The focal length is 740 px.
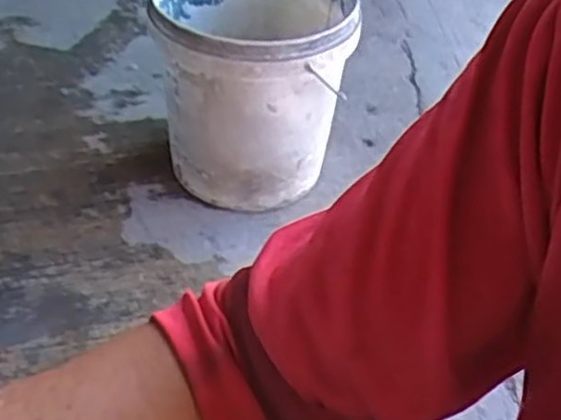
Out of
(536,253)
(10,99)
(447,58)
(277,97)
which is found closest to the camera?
(536,253)

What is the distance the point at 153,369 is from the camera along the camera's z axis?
1.064 feet

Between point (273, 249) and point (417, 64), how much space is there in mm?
1219

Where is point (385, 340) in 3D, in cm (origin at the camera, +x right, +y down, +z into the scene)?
(4.2, 5.2, 30.2)

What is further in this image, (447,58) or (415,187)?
(447,58)

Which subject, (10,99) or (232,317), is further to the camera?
(10,99)

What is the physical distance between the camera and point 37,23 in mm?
1497

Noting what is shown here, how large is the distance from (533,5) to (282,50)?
69.0 centimetres

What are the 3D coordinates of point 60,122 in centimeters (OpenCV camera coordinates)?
(-39.0, -15.6, 130.6)

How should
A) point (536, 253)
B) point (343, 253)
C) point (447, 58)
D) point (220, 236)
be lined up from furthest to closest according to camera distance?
point (447, 58) → point (220, 236) → point (343, 253) → point (536, 253)

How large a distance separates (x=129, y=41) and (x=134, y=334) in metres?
1.248

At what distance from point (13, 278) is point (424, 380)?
2.800 ft

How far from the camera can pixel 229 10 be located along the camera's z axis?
1177 mm

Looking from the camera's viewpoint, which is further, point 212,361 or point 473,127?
point 212,361

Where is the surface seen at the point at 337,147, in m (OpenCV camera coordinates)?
(0.101, -0.111, 1.313)

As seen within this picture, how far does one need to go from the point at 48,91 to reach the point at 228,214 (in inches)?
18.35

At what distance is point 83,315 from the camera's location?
101.3 centimetres

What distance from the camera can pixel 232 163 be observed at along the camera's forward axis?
1.090 m

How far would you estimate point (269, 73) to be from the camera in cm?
96.8

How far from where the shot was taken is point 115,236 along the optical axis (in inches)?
43.73

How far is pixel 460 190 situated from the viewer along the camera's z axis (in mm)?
288

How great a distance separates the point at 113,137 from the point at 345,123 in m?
0.416

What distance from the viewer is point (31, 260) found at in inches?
41.86
